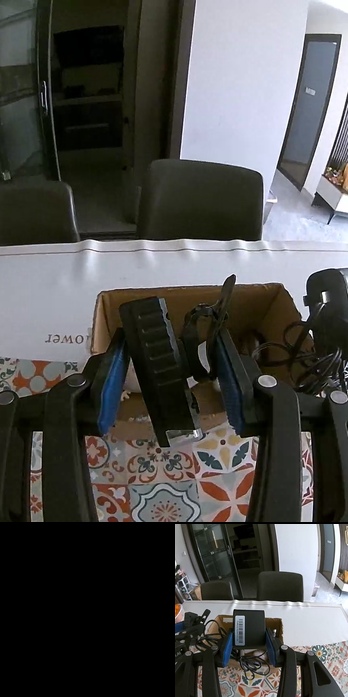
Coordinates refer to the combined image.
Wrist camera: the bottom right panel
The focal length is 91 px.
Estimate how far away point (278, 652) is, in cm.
7.1
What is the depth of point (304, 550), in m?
0.87
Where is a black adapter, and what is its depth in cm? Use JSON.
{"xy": [249, 627], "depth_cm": 11.2}
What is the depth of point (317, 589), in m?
1.45
